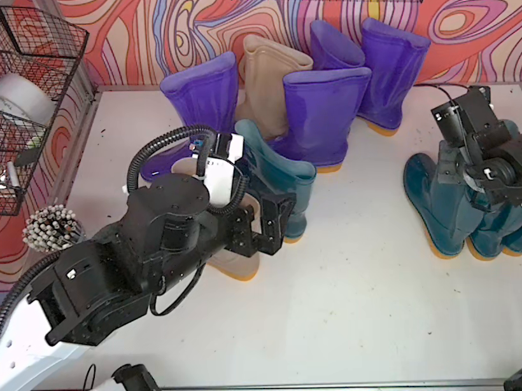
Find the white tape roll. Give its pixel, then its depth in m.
(14, 95), 0.753 m
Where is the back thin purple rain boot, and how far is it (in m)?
(333, 49), 0.988 m
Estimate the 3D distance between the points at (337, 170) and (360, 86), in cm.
23.4
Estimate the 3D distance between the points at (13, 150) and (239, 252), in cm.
46.3
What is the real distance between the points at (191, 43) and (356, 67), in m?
0.468
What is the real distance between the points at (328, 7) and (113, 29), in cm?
51.9
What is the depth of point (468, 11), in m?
1.110
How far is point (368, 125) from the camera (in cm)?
113.5
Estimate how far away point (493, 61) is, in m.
1.226
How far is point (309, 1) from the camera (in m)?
1.086
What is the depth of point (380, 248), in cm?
93.9
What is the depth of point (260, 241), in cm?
54.4
